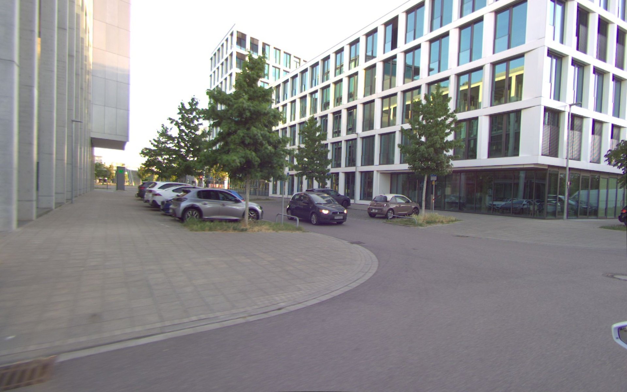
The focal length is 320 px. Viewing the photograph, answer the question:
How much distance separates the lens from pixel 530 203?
70.4ft

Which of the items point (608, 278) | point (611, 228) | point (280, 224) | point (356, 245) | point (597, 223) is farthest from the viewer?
point (597, 223)

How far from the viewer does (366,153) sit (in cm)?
3305

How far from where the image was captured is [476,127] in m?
22.8

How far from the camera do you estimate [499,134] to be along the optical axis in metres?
21.8

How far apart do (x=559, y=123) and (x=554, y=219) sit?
649 centimetres

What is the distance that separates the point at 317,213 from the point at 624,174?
50.5ft

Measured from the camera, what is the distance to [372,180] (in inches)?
1243

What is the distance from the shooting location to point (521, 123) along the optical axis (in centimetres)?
2042

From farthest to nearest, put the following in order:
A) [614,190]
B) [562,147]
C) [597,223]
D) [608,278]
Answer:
[614,190] → [562,147] → [597,223] → [608,278]

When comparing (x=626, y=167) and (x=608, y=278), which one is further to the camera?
(x=626, y=167)

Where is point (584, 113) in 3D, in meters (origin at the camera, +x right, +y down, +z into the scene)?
(18.40, -5.58, 22.03)

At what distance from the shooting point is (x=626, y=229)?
588 inches

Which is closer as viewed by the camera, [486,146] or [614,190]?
[486,146]

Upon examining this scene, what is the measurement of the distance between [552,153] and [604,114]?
6.71 meters

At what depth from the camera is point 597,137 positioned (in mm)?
23389

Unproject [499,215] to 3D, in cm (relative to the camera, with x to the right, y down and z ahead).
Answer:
(1156, 101, 2023)

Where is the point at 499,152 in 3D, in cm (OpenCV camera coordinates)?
(1242, -297, 2179)

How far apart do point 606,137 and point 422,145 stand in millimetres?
17011

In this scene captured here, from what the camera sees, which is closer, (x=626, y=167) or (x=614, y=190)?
(x=626, y=167)

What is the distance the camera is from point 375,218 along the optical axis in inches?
731

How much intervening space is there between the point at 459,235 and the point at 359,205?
14802mm

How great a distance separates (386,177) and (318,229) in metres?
20.8
